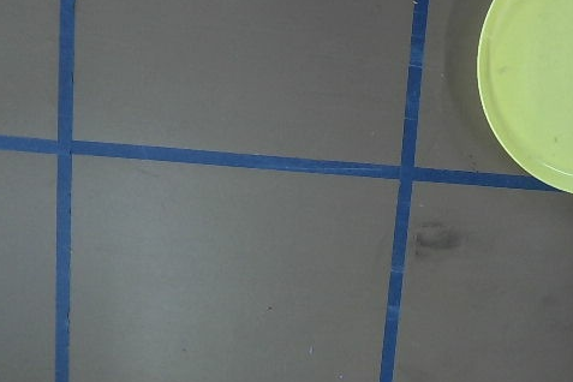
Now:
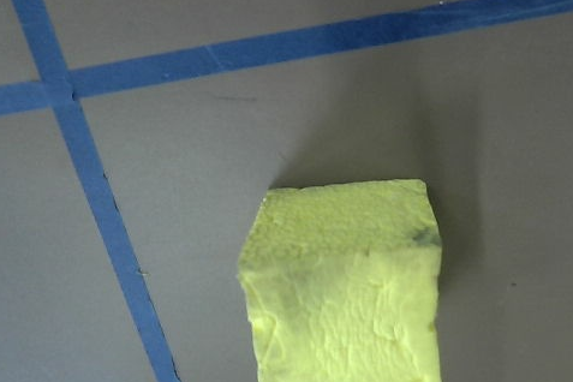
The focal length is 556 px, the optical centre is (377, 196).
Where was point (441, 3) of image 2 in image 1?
[256, 154]
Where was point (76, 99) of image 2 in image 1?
[70, 154]
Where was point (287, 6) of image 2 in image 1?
[184, 138]
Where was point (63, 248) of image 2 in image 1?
[33, 226]
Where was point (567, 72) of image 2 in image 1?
[311, 200]
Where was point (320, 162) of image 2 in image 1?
[181, 214]
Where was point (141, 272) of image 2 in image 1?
[70, 250]
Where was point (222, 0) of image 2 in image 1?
[155, 128]
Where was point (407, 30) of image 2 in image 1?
[238, 162]
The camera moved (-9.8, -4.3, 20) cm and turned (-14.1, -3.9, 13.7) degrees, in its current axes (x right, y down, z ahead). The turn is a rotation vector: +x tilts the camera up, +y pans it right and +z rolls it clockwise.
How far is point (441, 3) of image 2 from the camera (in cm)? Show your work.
In image 1: (256, 154)
Lens distortion: small
Corrected for the turn = (256, 154) rotated by (14.1, 3.9, -13.7) degrees = (267, 41)
Parallax in x = 267 − 441 = -174 px
Pixels from centre = 267 − 377 = -110 px
Depth = (focal length × move right − pixels from centre × move ahead) / parallax = (556 × (-9.8) − (-110) × 20) / (-174) = (-5448.8 − (-2200)) / (-174) = -3248.8 / (-174) = 18.7 cm
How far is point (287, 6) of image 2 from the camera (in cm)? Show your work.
In image 1: (184, 138)
Lens distortion: small
Corrected for the turn = (184, 138) rotated by (14.1, 3.9, -13.7) degrees = (192, 43)
Parallax in x = 192 − 287 = -95 px
Pixels from centre = 192 − 377 = -185 px
Depth = (focal length × move right − pixels from centre × move ahead) / parallax = (556 × (-9.8) − (-185) × 20) / (-95) = (-5448.8 − (-3700)) / (-95) = -1748.8 / (-95) = 18.4 cm
